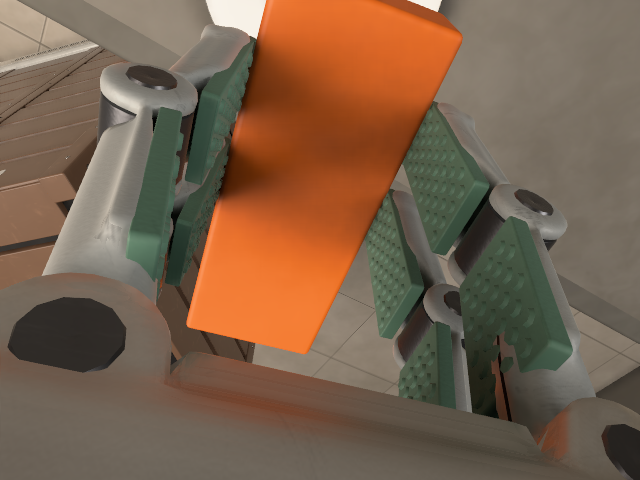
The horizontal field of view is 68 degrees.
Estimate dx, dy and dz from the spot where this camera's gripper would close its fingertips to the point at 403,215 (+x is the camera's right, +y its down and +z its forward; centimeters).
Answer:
(2.5, 1.0, 0.9)

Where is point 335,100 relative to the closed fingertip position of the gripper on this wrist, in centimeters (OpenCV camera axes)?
(0.5, -2.1, 0.0)

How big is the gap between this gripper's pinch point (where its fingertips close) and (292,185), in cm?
1.7

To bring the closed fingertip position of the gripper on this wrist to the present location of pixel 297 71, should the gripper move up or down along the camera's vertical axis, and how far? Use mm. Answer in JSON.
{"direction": "up", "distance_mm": 27}

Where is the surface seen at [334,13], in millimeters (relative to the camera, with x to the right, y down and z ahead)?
(4, -55, 115)

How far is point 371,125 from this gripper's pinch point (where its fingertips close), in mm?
22

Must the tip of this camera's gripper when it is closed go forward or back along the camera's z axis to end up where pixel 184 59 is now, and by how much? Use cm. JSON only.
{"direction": "back", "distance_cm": 3.2}

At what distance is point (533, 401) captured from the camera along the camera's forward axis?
6.0 cm

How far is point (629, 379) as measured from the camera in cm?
192.9

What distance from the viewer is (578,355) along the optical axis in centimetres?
6.5

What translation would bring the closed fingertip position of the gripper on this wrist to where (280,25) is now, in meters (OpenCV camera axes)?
(-0.009, -0.036, -0.011)

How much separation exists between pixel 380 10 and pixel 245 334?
0.405ft

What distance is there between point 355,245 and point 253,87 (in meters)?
0.061

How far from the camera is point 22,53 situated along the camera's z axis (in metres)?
1.217

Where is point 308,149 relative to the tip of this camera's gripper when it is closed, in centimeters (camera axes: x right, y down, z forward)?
(-0.2, -0.9, 0.9)

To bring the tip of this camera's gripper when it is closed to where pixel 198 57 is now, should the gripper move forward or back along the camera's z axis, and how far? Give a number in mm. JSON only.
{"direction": "back", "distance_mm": 30}

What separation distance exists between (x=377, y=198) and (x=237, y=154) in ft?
0.146

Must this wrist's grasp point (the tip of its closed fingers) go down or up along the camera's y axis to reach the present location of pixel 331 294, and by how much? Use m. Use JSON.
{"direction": "down", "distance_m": 0.037}

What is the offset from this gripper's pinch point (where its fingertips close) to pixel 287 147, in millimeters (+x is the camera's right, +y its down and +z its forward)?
(-8, -10, 8)

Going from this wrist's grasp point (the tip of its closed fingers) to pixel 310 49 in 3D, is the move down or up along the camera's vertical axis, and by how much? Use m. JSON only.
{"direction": "up", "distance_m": 0.032}
